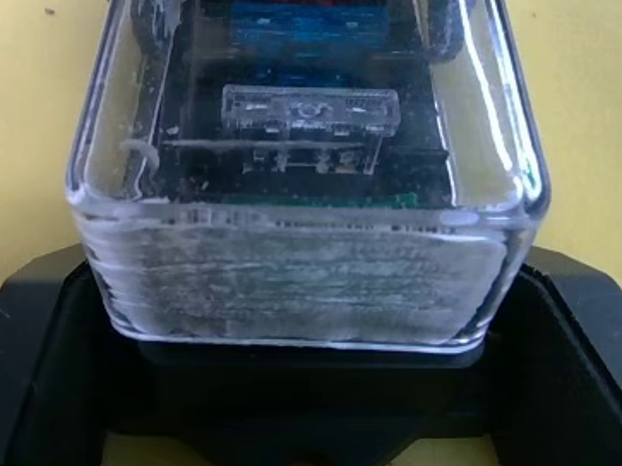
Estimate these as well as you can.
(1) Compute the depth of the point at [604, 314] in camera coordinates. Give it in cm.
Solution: Estimated at 7.2cm.
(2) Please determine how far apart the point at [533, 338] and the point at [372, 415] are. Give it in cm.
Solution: My estimate is 2.0cm.
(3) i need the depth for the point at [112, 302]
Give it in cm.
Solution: Looks like 6.6cm.
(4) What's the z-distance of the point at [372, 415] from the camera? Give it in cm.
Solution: Depth: 7.9cm.
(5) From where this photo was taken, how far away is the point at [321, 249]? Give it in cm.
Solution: Its depth is about 6.1cm.
